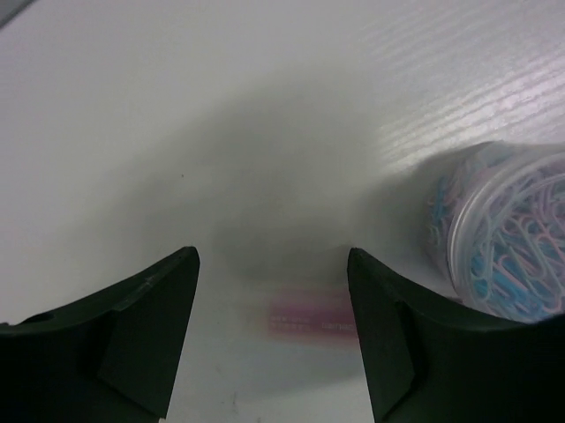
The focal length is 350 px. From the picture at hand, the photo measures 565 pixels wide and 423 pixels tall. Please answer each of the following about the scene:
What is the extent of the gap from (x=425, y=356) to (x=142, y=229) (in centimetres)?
14.3

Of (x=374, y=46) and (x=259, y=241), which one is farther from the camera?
(x=259, y=241)

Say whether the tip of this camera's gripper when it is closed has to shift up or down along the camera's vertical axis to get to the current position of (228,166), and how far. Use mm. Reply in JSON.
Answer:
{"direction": "up", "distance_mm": 38}

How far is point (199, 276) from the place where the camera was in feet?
0.552

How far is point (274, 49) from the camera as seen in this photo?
14.0 centimetres

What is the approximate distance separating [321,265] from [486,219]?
0.250ft

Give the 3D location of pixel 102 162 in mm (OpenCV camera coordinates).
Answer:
(-88, -26, 166)

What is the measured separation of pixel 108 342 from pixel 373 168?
0.366ft

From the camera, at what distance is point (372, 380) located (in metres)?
0.110

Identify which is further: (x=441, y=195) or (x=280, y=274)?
(x=280, y=274)

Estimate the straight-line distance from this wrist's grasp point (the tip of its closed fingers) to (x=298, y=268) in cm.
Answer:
1.6

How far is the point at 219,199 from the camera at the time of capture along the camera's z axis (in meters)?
0.158

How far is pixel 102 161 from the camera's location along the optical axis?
0.166 m

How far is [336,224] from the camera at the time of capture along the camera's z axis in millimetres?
150

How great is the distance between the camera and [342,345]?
6.34 inches

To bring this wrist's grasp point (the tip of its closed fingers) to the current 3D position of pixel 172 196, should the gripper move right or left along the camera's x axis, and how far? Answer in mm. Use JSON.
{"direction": "left", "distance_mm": 47}

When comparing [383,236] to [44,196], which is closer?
[383,236]

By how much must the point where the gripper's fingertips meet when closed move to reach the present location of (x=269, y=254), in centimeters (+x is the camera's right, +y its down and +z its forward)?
(-0.1, 0.1, 0.9)

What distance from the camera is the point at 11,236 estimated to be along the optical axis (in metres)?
0.187

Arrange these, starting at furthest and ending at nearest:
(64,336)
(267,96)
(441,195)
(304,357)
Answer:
1. (304,357)
2. (267,96)
3. (441,195)
4. (64,336)

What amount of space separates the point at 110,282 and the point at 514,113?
7.84 inches

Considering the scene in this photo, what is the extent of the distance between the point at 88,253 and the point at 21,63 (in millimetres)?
97

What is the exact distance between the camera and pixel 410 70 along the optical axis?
0.132 m

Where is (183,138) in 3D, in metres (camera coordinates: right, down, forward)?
(-0.046, -0.035, 0.156)

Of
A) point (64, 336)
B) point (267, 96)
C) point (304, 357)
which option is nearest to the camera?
point (64, 336)

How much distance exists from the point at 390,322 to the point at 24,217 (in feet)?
0.632

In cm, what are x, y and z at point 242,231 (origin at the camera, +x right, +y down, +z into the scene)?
(-2.0, 0.7, 15.9)
